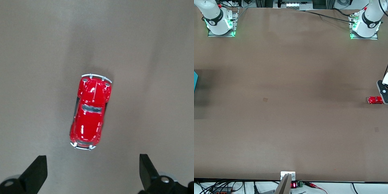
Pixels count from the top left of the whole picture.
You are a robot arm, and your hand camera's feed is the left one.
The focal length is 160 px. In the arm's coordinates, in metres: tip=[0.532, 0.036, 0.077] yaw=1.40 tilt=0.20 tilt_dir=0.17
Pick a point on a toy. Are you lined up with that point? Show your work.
Toy: pixel (90, 117)
Where the gripper would land: (93, 132)
Gap right in the image: about -0.003 m
Gap up in the image: about 0.023 m
Image right, in the arm's axes = (cos(yaw), sin(yaw)) = (cos(1.40), sin(1.40)) = (0.170, 0.985)
Image up, in the arm's axes = (-sin(yaw), cos(yaw)) = (-0.985, 0.170)
Move = gap right * image right + gap up * image up = -0.003 * (0.170, 0.985) + 0.023 * (-0.985, 0.170) = (-0.023, 0.001) m
Goal = tip + move = (0.532, 0.036) + (-0.023, 0.001) = (0.509, 0.037) m
Length of the move = sqrt((-0.023)^2 + 0.001^2) = 0.023 m
Lined up (within 0.02 m)? 0.023 >= 0.02, so no
